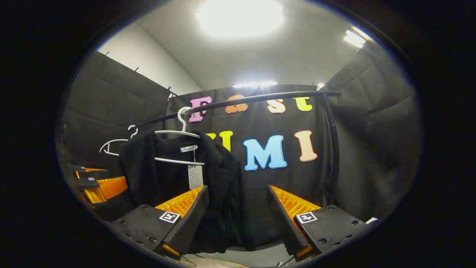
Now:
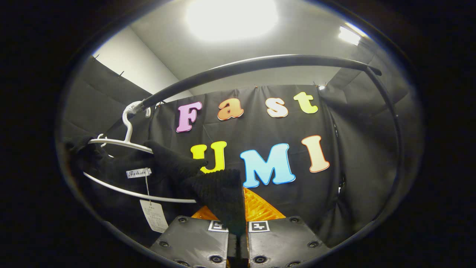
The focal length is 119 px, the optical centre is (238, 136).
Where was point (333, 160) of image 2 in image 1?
[321, 152]
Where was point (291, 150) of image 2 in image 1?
[285, 141]
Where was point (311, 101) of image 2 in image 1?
[306, 100]
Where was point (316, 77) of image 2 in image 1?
[316, 77]
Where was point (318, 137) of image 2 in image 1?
[309, 132]
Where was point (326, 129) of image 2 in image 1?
[317, 125]
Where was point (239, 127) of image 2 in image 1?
[243, 120]
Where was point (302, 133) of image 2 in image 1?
[295, 127]
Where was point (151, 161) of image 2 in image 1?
[196, 142]
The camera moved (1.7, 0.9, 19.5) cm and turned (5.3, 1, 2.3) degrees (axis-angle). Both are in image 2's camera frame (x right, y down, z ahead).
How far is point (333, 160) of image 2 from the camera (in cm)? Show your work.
Match in image 1: (321, 152)
Lens distortion: too large to triangulate
Depth ~ 67.5 cm
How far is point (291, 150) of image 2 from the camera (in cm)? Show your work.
Match in image 1: (285, 141)
Lens distortion: small
Without the rotation = (285, 141) rotated by (-5.3, -1, -2.3) degrees = (283, 150)
Shift in x = 283 - 291 = -8 px, too small to triangulate
Depth ~ 78.4 cm
